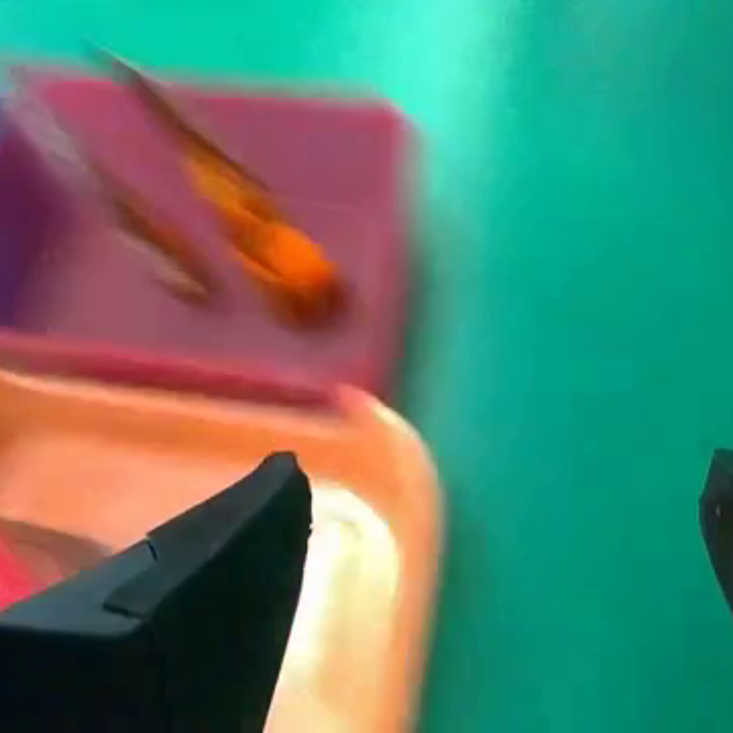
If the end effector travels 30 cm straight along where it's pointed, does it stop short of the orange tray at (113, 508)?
No
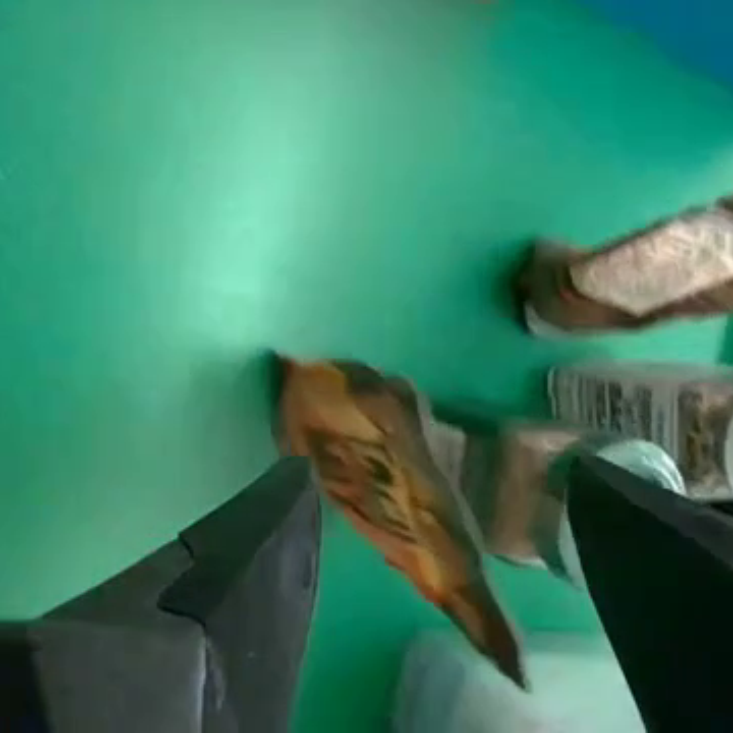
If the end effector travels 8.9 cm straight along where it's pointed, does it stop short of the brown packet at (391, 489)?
No
